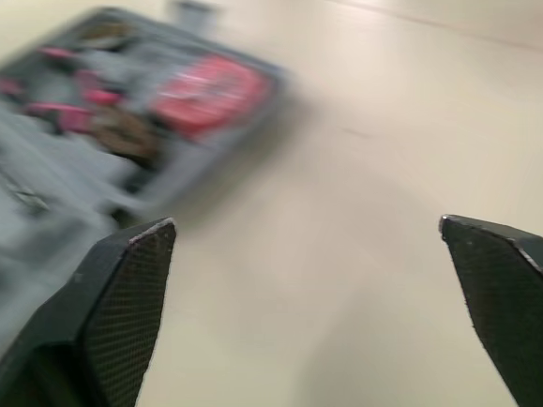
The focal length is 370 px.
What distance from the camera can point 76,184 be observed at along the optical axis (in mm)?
185

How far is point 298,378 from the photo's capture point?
132 millimetres

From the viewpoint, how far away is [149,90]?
232 millimetres

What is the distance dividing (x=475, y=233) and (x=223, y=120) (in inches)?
5.56

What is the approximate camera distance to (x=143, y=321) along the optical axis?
7.6 centimetres

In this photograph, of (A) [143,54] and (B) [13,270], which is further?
(A) [143,54]

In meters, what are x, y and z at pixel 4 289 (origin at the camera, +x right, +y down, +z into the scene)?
(-0.121, 0.039, 0.167)

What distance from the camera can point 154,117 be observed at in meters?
0.217

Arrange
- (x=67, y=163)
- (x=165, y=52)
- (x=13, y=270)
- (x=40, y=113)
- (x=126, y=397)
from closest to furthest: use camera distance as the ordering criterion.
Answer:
(x=126, y=397), (x=13, y=270), (x=67, y=163), (x=40, y=113), (x=165, y=52)

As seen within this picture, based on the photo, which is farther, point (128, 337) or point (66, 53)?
point (66, 53)

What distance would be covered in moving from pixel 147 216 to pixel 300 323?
0.086 meters

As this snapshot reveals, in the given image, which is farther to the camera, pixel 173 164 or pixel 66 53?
pixel 66 53

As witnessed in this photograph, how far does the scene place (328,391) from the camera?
0.416ft

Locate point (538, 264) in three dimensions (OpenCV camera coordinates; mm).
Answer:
(48, 11, 64)

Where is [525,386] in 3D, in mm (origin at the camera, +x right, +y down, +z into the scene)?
(47, 34, 67)

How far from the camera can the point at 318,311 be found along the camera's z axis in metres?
0.146

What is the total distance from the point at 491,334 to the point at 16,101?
29.0cm

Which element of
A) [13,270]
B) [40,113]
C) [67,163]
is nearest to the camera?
[13,270]

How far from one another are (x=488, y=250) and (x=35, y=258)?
0.602 ft

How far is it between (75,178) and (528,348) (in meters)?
0.195

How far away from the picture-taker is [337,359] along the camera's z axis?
0.437 feet

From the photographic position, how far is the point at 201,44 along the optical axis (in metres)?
0.250

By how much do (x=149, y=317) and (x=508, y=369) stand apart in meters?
0.074
